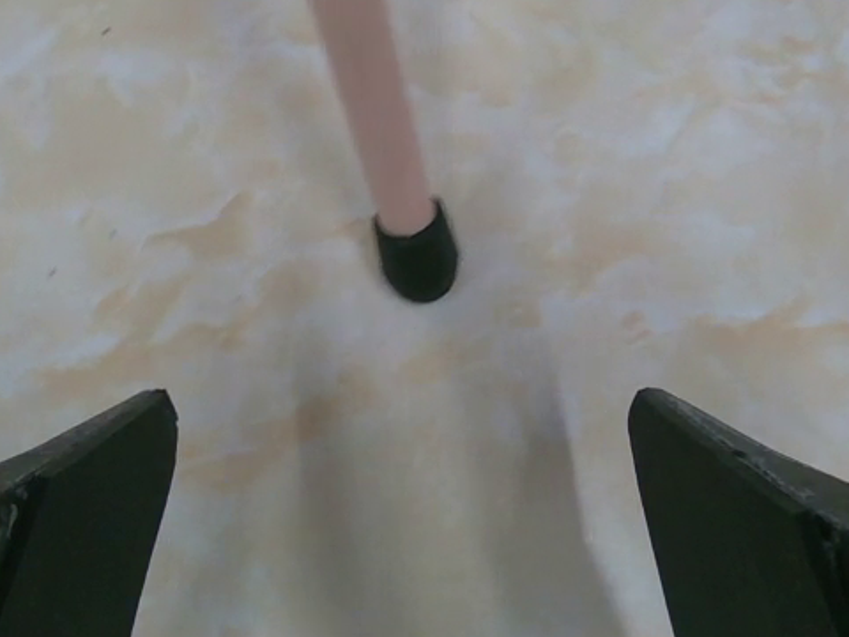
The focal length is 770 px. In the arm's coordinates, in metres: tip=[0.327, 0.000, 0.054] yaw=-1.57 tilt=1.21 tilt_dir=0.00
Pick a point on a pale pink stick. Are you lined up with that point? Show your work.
Pale pink stick: pixel (363, 78)
Going straight down, the gripper lands at: (403, 444)
Error right in the picture ≈ -0.008 m
Error up in the picture ≈ 0.054 m
Picture right, in the arm's axes = (cos(yaw), sin(yaw)) = (cos(-1.57), sin(-1.57)) = (0.001, -1.000)
Picture up, in the arm's axes = (-sin(yaw), cos(yaw)) = (1.000, 0.001)
Move = error right · picture right + error up · picture up = -0.008 · (0.001, -1.000) + 0.054 · (1.000, 0.001) = (0.054, 0.008) m
Goal = tip + move = (0.327, 0.000) + (0.054, 0.008) = (0.381, 0.008) m
Length of the move = √(0.054² + 0.008²) = 0.055 m
Lined up (within 0.02 m)? 0.055 ≥ 0.02, so no
